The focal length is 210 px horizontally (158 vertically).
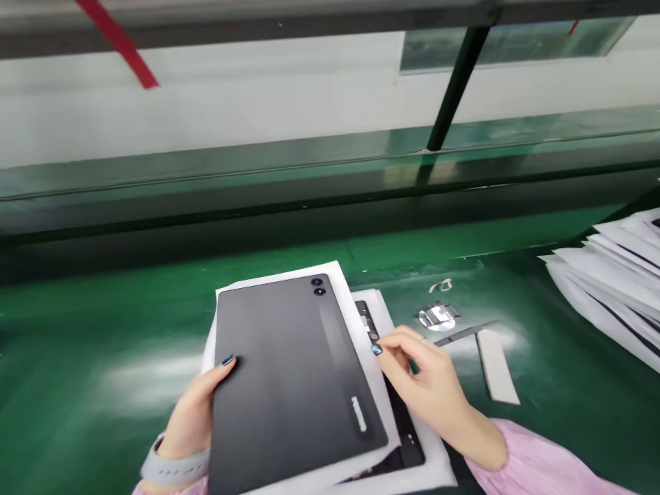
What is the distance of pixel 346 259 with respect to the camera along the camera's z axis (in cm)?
46.3

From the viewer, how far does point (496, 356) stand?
0.304 metres

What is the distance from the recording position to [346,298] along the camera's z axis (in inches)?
11.68

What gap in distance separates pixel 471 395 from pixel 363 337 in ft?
0.617

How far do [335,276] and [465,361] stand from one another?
9.90 inches

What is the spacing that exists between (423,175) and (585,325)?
876 millimetres

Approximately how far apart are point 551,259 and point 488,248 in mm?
101

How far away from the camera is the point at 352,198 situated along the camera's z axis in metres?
0.627

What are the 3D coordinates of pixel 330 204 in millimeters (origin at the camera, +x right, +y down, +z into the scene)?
(2, -170, 631)

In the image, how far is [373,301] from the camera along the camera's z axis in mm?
370

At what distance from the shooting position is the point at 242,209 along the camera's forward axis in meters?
0.617

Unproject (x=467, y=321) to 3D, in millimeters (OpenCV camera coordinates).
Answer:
(226, 162, 348)

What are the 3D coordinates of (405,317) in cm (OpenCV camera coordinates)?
(12.8, 15.8, 36.1)

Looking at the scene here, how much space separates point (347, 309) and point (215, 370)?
0.539 ft

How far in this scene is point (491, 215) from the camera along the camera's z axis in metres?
0.762

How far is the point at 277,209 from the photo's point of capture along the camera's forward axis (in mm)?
619

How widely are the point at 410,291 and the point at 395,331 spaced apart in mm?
163

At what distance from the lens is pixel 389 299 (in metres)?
0.383
